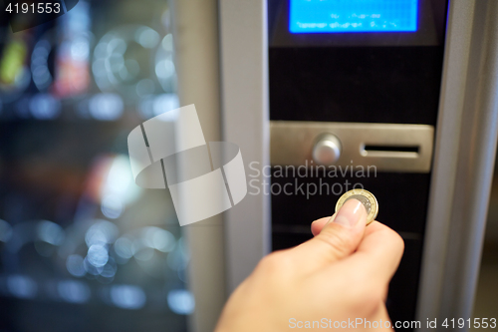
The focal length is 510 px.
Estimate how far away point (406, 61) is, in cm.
33.7
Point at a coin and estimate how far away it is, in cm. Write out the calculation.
Location: (363, 200)
Edge pixels: (343, 194), (377, 209)
Size in the image = √((377 − 343)² + (209 − 194)²) = 37 px
Physical size ≈ 2.3 cm
Distance = focal length × physical size / size in the image = 510 × 2.3 / 37 = 31.7 cm
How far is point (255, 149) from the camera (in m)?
0.36
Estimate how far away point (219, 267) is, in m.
0.41
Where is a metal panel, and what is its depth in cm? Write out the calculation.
Location: (354, 145)
Edge pixels: (272, 141), (431, 149)
Size in the image = √((431 − 272)² + (149 − 141)²) = 159 px
Physical size ≈ 11.0 cm
Distance = focal length × physical size / size in the image = 510 × 11.0 / 159 = 35.3 cm
